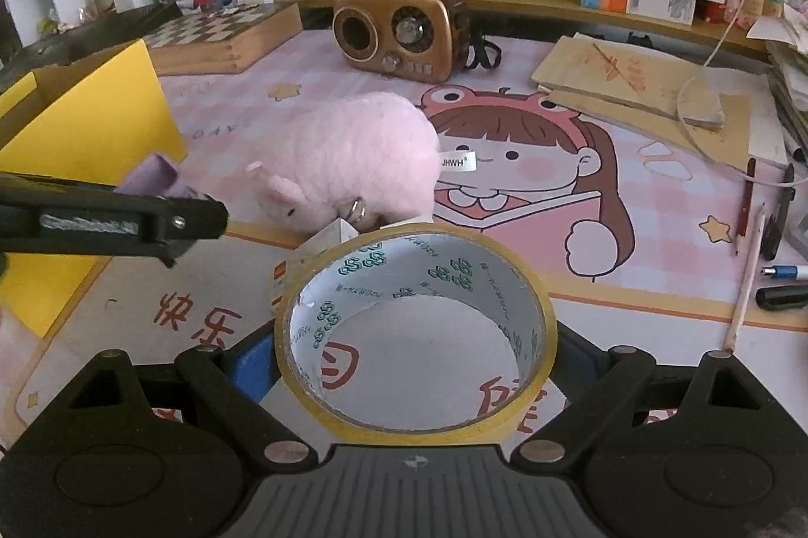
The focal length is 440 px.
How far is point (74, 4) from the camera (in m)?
0.817
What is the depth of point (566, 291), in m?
0.219
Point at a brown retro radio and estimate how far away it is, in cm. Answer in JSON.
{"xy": [402, 31], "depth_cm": 36.3}
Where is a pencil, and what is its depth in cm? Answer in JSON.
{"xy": [751, 165], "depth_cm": 27.2}
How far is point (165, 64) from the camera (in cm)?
49.9
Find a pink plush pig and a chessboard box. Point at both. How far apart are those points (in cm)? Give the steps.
Pink plush pig: pixel (370, 149), depth ≈ 21.7 cm
Chessboard box: pixel (233, 54), depth ≈ 45.5 cm
Gap across the image ≈ 24.9 cm
Depth gap = 45.5 − 21.7 = 23.8 cm
Total distance = √(gap across the image² + depth gap²) = √(24.9² + 23.8²) = 34.4 cm
